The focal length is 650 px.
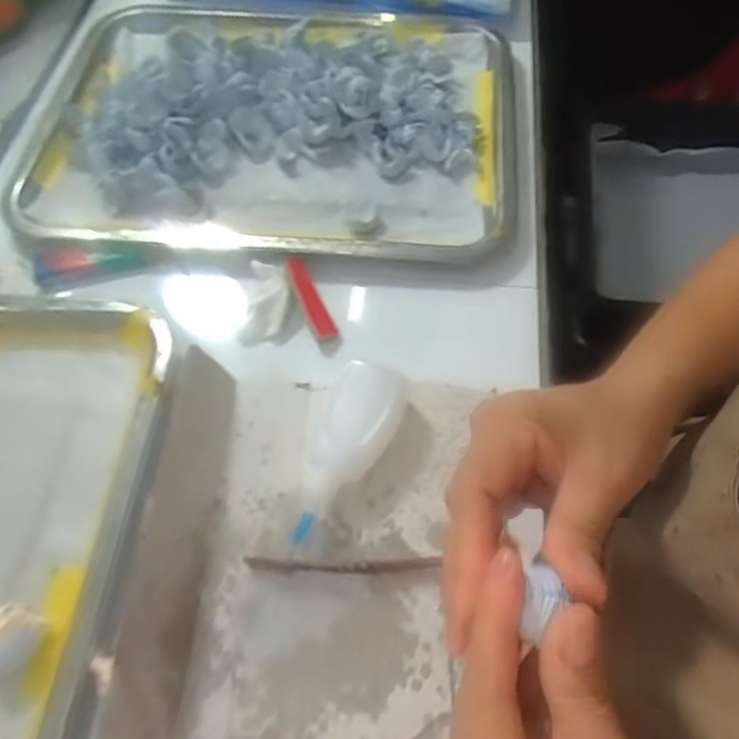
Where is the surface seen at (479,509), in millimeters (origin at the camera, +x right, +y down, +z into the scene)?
(40, 50, 237)

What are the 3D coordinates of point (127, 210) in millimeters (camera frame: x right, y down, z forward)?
(-168, -112, 467)

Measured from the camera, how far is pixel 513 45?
0.546 metres

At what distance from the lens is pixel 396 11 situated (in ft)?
1.856

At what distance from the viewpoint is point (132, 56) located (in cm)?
49.8

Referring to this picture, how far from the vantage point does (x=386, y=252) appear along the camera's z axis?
0.428m

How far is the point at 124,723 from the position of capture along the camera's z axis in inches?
11.17

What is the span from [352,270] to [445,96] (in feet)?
0.559

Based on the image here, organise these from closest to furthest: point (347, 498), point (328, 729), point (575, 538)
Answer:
1. point (575, 538)
2. point (328, 729)
3. point (347, 498)

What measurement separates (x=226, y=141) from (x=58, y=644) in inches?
13.26

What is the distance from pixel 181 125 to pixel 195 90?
0.106 feet

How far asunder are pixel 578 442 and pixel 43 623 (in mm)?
265

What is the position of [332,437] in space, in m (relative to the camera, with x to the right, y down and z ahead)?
(-0.019, 0.036, 0.355)

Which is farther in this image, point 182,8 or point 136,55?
point 182,8

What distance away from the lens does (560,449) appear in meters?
0.250

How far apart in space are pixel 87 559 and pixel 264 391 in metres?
0.124

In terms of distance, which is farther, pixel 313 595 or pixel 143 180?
pixel 143 180

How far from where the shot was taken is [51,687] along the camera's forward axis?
31.7 cm

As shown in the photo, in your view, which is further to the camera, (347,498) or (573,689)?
(347,498)

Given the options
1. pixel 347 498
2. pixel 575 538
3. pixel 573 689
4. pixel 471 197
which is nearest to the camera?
pixel 573 689

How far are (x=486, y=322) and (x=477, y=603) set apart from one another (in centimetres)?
24.8

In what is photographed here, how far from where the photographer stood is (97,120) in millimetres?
490

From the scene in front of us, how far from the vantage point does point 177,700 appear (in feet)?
1.031
